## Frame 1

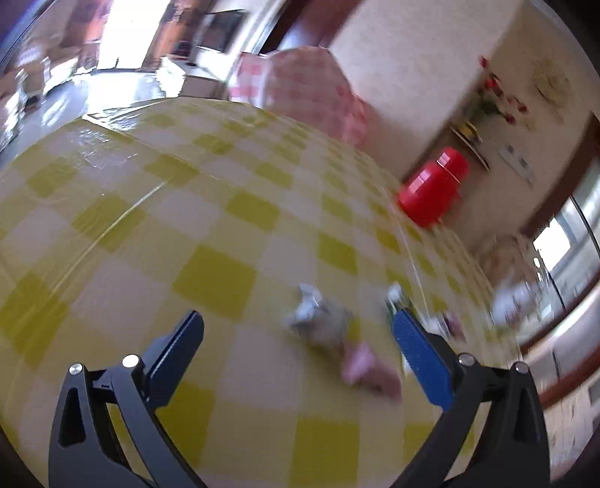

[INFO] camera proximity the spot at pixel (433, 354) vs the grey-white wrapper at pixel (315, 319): the spot at pixel (433, 354)
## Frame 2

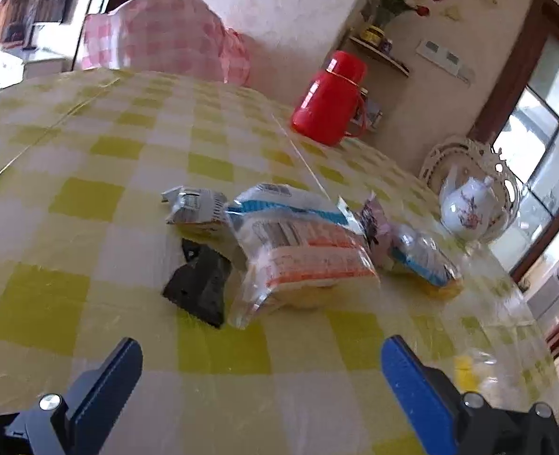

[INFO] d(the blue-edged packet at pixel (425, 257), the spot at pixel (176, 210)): 24.6 centimetres
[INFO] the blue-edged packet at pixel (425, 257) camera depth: 28.0 centimetres
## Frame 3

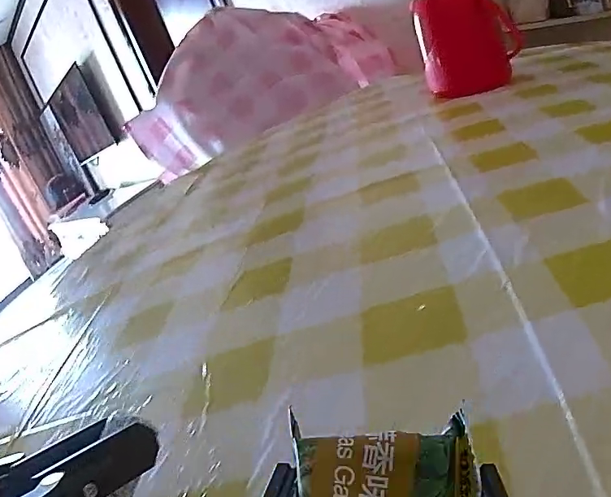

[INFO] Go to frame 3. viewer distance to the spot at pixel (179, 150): 136.3 centimetres
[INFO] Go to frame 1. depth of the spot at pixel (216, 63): 220.8 centimetres
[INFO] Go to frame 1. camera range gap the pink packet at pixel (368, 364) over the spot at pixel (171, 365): 7.8 centimetres
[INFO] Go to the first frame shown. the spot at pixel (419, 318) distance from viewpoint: 28.0 centimetres
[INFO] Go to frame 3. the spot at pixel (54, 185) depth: 474.0 centimetres
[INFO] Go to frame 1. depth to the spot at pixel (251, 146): 37.6 centimetres
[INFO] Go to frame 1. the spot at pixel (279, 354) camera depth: 15.8 centimetres
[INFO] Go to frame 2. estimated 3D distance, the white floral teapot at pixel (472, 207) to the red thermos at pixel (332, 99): 40.3 centimetres
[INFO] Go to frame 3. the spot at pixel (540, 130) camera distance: 47.2 centimetres
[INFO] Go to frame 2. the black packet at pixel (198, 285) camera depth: 16.6 centimetres
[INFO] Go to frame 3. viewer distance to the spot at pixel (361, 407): 22.5 centimetres
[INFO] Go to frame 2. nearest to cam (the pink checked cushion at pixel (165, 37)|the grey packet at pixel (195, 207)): the grey packet
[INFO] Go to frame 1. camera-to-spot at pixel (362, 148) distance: 123.7 centimetres
